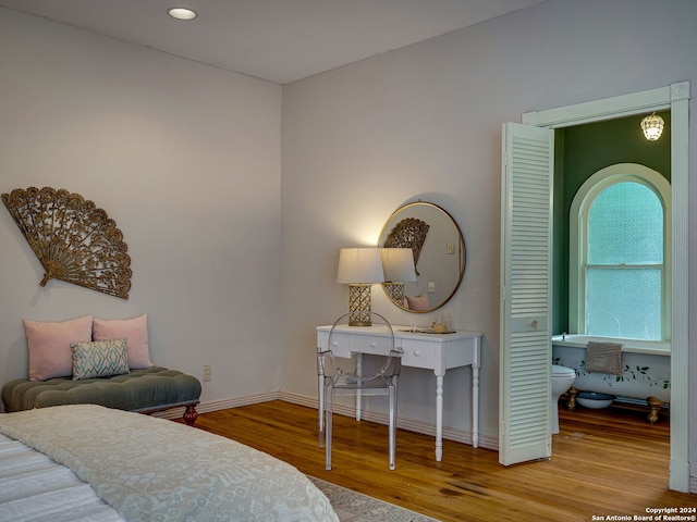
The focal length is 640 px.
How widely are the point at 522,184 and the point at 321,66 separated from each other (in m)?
2.18

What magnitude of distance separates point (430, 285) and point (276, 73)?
2.29m

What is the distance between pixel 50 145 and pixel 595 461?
403cm

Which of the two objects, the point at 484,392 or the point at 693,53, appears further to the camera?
the point at 484,392

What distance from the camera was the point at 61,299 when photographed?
4.28 m

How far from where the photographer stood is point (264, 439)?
4.31 m

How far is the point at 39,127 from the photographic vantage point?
421 cm

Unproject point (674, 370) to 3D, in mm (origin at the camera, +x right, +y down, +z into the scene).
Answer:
(1705, 572, 3338)

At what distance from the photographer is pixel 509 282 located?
12.4 ft

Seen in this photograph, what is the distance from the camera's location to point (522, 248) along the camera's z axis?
3.81 metres

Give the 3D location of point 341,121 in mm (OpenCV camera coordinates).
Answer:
(-58, -1141, 5207)

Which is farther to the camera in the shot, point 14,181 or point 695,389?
point 14,181

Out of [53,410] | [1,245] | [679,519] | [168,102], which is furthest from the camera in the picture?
[168,102]

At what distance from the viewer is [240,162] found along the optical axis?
5379mm

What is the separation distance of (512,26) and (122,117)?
2.78 m

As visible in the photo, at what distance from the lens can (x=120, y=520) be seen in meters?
1.46

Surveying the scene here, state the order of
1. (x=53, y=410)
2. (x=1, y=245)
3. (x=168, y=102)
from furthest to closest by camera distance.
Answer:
(x=168, y=102)
(x=1, y=245)
(x=53, y=410)

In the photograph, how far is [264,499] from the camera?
1594 millimetres

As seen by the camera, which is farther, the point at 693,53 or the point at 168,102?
the point at 168,102

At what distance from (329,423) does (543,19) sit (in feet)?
9.07

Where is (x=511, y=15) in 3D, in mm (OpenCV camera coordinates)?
(1041, -1570, 4082)

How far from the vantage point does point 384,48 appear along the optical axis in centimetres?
475

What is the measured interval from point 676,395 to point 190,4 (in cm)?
360
